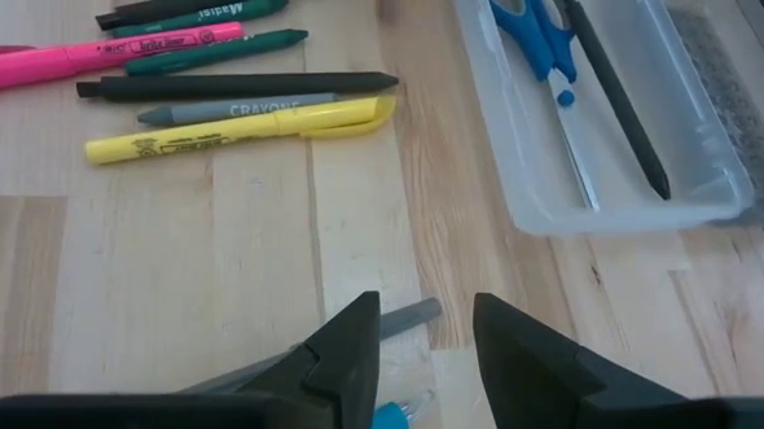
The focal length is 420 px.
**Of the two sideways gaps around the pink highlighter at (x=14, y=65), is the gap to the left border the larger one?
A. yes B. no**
B

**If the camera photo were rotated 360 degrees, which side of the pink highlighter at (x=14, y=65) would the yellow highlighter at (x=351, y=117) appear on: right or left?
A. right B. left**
A

